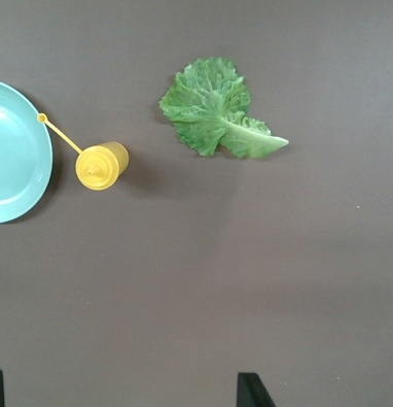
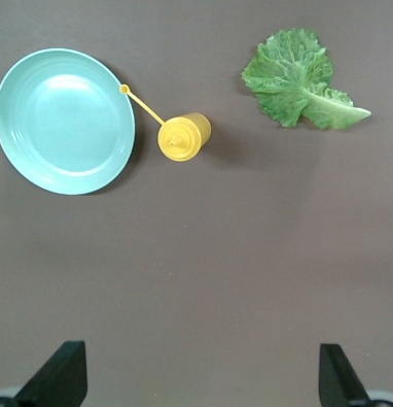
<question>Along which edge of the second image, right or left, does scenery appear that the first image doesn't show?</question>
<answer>left</answer>
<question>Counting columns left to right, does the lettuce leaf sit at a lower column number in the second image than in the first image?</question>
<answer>no</answer>
